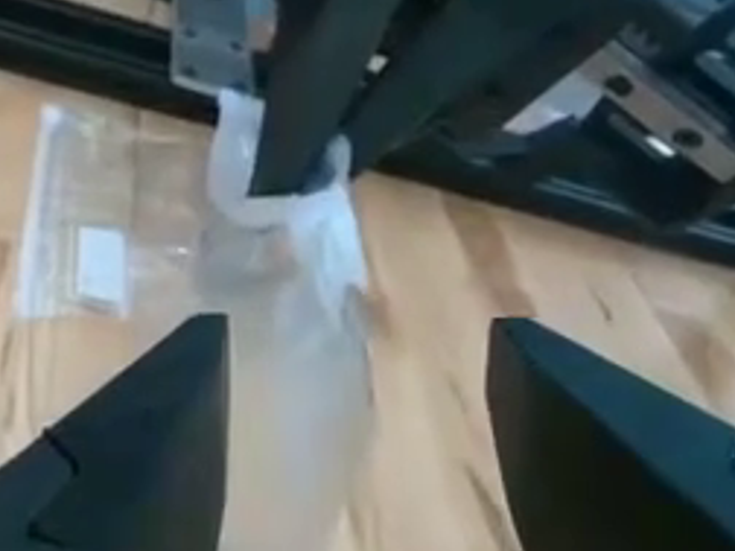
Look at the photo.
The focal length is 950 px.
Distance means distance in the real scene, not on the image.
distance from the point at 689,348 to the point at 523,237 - 4 inches
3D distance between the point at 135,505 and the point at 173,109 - 19 inches
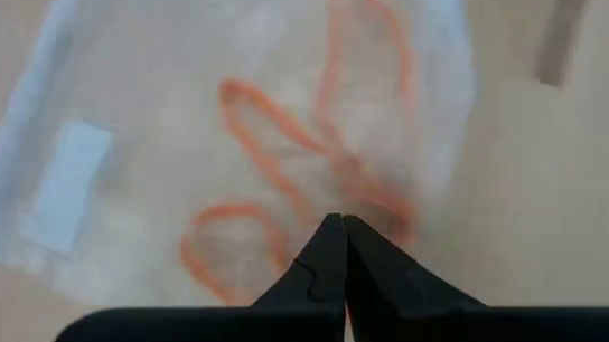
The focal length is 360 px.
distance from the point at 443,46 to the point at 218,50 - 3 inches
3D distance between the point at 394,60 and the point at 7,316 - 7 inches
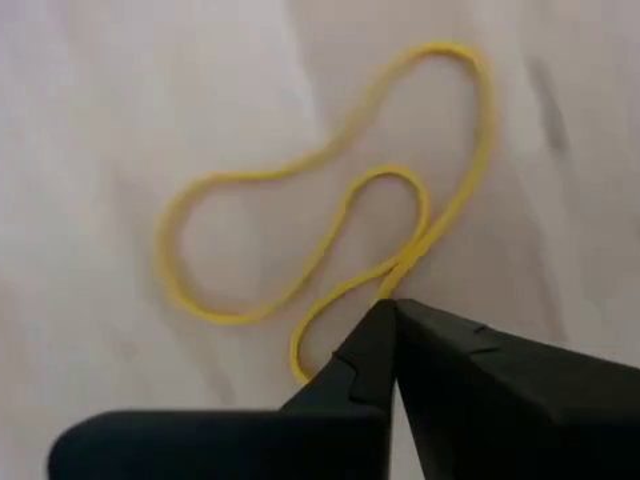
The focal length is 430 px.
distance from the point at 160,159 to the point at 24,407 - 3 inches
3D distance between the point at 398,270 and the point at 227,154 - 2 inches
